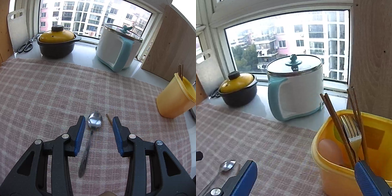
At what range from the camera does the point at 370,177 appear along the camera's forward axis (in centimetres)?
7.7

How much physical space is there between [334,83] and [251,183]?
520 mm

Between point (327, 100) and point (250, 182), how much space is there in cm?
15.9

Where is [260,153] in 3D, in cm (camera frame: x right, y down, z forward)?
(-8.8, 13.7, 34.5)

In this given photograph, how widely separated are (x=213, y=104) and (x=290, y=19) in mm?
493

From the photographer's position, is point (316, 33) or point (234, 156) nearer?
point (234, 156)

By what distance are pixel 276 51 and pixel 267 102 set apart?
242 millimetres

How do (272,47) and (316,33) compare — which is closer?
(316,33)

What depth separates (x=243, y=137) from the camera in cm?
40.0

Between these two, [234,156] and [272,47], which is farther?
[272,47]

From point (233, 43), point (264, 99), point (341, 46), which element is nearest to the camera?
point (341, 46)

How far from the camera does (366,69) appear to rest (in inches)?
14.15

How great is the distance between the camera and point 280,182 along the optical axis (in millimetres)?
269

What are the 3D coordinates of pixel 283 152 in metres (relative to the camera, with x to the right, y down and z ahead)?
(-0.027, 0.131, 0.338)

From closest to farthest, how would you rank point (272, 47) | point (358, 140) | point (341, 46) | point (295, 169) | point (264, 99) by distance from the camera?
point (358, 140) → point (295, 169) → point (341, 46) → point (264, 99) → point (272, 47)

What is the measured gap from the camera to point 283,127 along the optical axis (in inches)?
16.29

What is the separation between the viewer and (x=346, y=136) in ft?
0.69

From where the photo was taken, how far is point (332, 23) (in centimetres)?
45.2

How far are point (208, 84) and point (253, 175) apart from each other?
732 millimetres

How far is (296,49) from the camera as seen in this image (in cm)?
58.1

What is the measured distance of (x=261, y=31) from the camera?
1.976 ft

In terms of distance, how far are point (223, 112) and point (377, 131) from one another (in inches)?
20.76

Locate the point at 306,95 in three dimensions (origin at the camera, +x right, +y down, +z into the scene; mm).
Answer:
(33, -8, 401)
